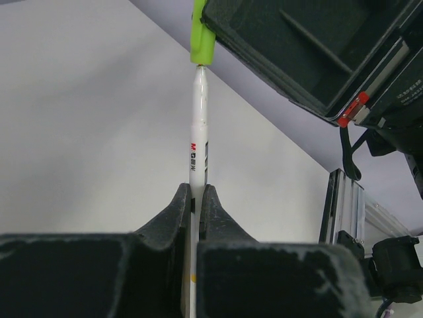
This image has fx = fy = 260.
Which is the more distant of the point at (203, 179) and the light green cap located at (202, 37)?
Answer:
the point at (203, 179)
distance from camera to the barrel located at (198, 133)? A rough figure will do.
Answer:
around 13 cm
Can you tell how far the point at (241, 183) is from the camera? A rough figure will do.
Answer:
around 48 cm
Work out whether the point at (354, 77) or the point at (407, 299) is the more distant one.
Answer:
the point at (407, 299)
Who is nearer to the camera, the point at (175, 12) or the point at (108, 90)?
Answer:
the point at (108, 90)
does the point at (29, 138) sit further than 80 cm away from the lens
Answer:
nope
